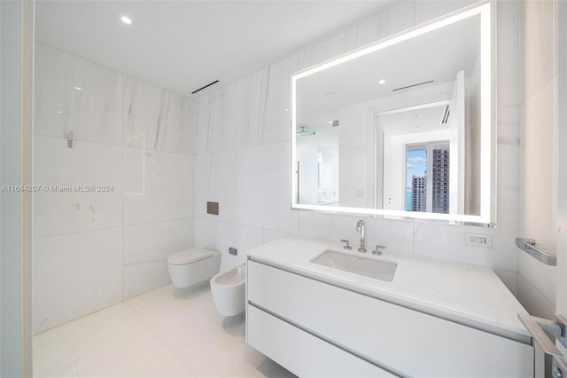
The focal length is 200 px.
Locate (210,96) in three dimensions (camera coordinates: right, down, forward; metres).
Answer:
(-0.91, -1.16, 2.54)

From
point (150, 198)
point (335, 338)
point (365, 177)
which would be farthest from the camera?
point (150, 198)

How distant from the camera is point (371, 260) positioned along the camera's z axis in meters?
1.33

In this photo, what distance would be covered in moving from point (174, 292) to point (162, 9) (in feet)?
8.60

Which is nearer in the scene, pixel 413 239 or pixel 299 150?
pixel 413 239

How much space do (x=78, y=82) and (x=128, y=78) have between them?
1.40 feet

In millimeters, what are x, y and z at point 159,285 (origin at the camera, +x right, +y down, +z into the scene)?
(-1481, 1144, 2418)

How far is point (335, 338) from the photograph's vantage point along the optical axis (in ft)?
3.40

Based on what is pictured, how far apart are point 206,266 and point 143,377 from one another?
3.44 feet

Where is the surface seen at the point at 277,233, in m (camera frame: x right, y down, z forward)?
(-0.05, 0.42, 1.92)

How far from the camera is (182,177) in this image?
2650 mm

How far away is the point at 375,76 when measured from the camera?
147 cm

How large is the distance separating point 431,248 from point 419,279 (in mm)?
345

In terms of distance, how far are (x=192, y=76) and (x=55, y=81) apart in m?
1.11

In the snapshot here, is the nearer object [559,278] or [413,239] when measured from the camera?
[559,278]

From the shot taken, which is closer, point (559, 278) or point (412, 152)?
point (559, 278)

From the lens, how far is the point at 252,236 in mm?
2119

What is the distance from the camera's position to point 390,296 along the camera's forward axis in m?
0.90

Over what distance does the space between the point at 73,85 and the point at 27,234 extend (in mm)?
2286

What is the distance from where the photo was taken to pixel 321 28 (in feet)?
5.00

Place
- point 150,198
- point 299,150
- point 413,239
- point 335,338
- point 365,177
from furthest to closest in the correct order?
point 150,198 > point 299,150 > point 365,177 > point 413,239 > point 335,338

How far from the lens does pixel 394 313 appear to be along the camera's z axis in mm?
883

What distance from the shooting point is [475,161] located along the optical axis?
1.16 meters
